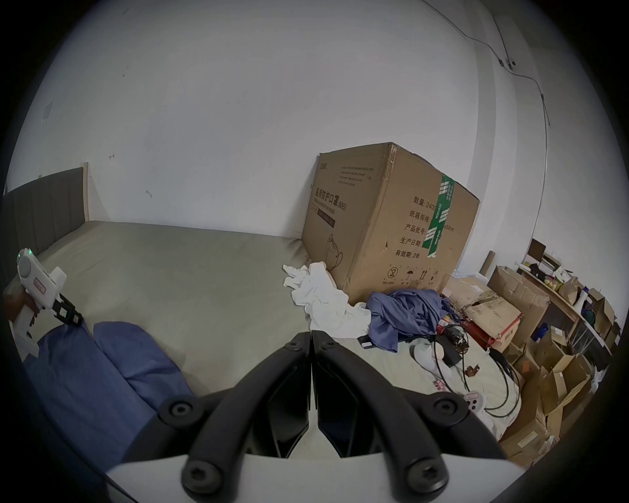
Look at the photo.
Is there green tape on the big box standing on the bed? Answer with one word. Yes
Give me the range from the camera to the spot at x=311, y=316. 0.462 m.
Depth reading at the spot at x=177, y=214? 0.830 m.
What is the depth value of the cardboard box seen at x=390, y=221? 0.470 m.
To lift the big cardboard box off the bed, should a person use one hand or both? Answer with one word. Both
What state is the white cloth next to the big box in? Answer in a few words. Crumpled in a heap
The spot at x=290, y=184 is how far from the camera? 0.948 m.
